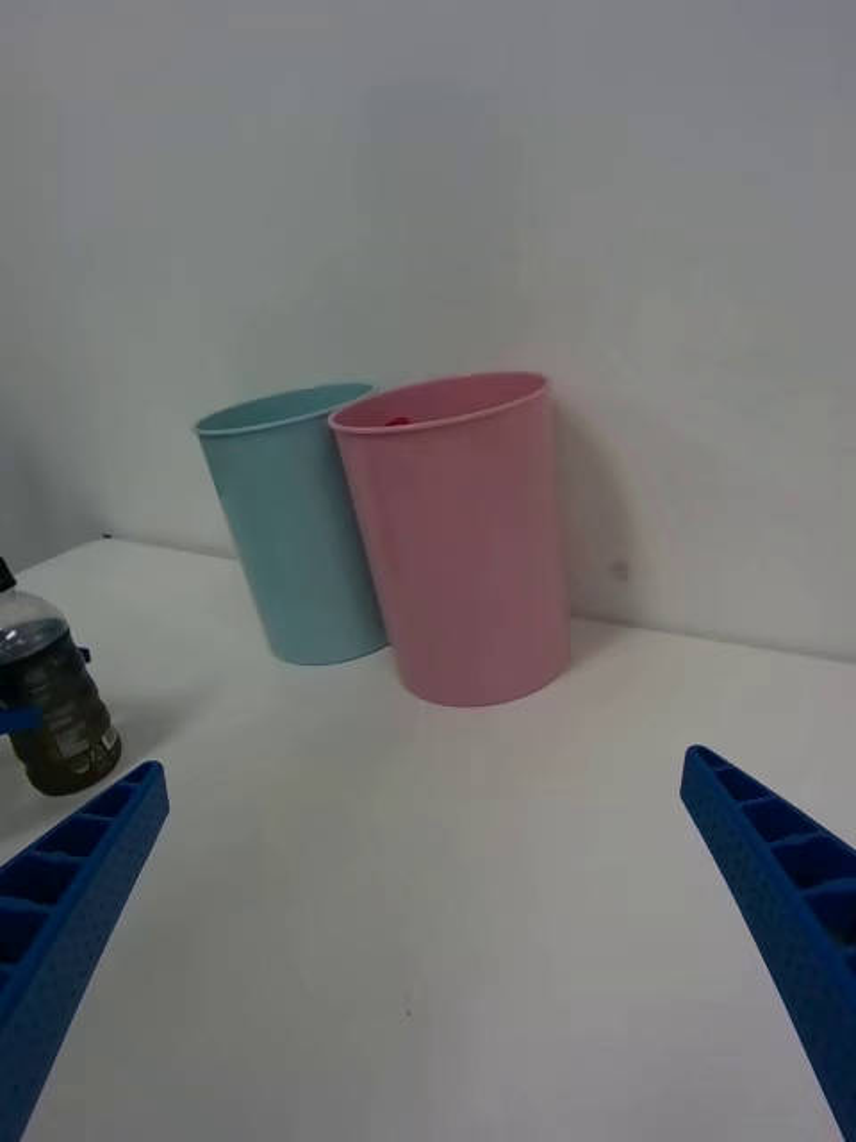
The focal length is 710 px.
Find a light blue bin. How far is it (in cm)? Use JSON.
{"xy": [296, 525], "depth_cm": 57.2}
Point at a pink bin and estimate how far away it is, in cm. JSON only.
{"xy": [460, 534], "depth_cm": 47.1}
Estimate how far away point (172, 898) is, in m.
0.42
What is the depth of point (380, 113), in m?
0.54
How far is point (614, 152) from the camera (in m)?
0.45
